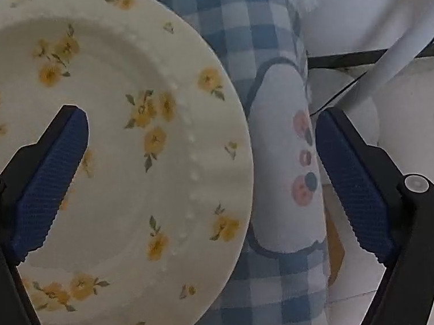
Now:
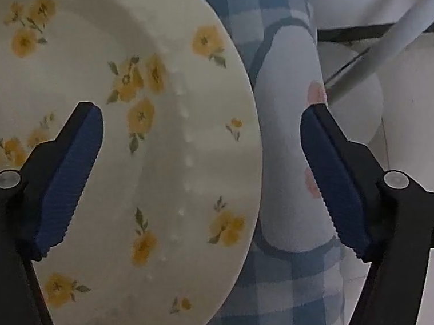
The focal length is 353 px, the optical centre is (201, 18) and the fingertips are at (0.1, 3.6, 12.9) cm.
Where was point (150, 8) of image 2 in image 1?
[162, 51]
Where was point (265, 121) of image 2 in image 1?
[256, 144]
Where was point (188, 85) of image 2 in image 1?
[194, 115]
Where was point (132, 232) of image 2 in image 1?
[147, 234]
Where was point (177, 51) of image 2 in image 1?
[185, 87]
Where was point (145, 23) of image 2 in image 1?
[157, 63]
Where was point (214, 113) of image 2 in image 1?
[214, 137]
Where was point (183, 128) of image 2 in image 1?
[190, 149]
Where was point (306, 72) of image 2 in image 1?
[292, 103]
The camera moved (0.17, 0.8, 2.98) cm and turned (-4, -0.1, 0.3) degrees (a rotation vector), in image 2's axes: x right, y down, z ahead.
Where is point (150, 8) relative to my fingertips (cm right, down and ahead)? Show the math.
In image 1: (162, 51)
Lens distortion: small
With the camera's turn undone = (162, 51) rotated by (4, 0.1, -0.3) degrees = (163, 26)
Shift in y = 26 - 8 = 18 px
Pixels from centre = 26 - 18 = 8 px
Depth = (focal length × move down - pixels from centre × move ahead) / shift = (353 × 0.8 - 8 × 2.98) / 18 = (282.4 - 23.84) / 18 = 258.56 / 18 = 14.4 cm
Right of the camera = (x - centre x) × depth / focal length = (150 - 201) × 14.4 / 353 = -2.1 cm
Down from the camera = (y - centre y) × depth / focal length = (8 - 18) × 14.4 / 353 = -0.4 cm
Offset = (right, down, depth) - fingertips = (-2.1, -0.4, 14.4) - (0.1, 3.6, 12.9) = (-2.2, -4.0, 1.5) cm
Between the fingers? no
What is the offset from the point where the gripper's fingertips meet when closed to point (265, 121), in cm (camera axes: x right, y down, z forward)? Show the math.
In image 1: (256, 144)
Lens distortion: small
With the camera's turn undone = (256, 144) rotated by (4, 0.1, -0.3) degrees = (256, 117)
Shift in x = 256 - 265 = -9 px, too small to triangulate
Depth ≈ 13.7 cm
Right of the camera ≈ 2.6 cm
Down from the camera ≈ 4.2 cm
Offset = (right, down, depth) - fingertips = (2.6, 4.2, 13.7) - (0.1, 3.6, 12.9) = (2.5, 0.6, 0.8) cm
Between the fingers? maybe
